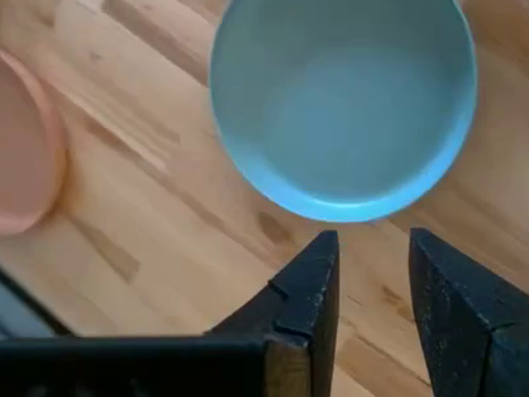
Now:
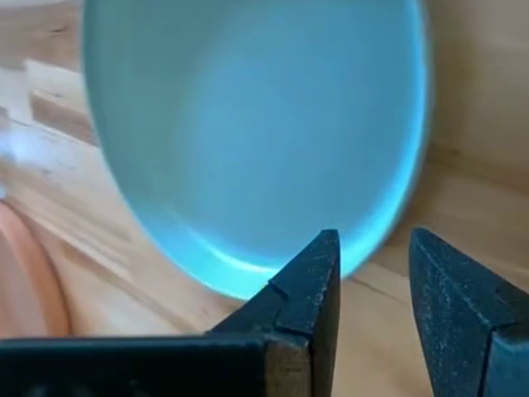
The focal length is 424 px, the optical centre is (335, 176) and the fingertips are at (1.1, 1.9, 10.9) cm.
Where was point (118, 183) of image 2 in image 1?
[213, 111]
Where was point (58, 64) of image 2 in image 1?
out of view
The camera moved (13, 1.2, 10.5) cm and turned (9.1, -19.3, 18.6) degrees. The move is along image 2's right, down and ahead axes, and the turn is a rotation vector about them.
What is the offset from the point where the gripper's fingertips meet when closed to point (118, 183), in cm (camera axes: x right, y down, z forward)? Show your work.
Same point in image 1: (213, 111)
Lens distortion: small
With the camera's turn undone = (213, 111) rotated by (-9.1, 19.3, -18.6) degrees = (354, 197)
Parallax in x = 354 - 118 = 236 px
Pixels from centre = 354 - 335 = 19 px
Depth = (focal length · move right - pixels from centre · move ahead) / parallax = (424 · 13 - 19 · 10.5) / 236 = (5512 - 199.5) / 236 = 5312.5 / 236 = 22.5 cm
Right of the camera = (x - centre x) · depth / focal length = (118 - 335) · 22.5 / 424 = -11.5 cm
Down from the camera = (y - centre y) · depth / focal length = (183 - 176) · 22.5 / 424 = 0.4 cm
From the fingertips = (right, down, depth) - fingertips = (-11.5, 0.4, 22.5) - (1.1, 1.9, 10.9) = (-12.6, -1.5, 11.6) cm
Between the fingers? no
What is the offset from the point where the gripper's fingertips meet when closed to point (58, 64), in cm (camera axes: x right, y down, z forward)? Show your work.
Same point in image 1: out of view, so can't triangulate
Estimated depth ≈ 27.1 cm
Right of the camera ≈ -17.9 cm
Down from the camera ≈ -7.2 cm
From the fingertips = (right, down, depth) - fingertips = (-17.9, -7.2, 27.1) - (1.1, 1.9, 10.9) = (-19.0, -9.1, 16.2) cm
Between the fingers? no
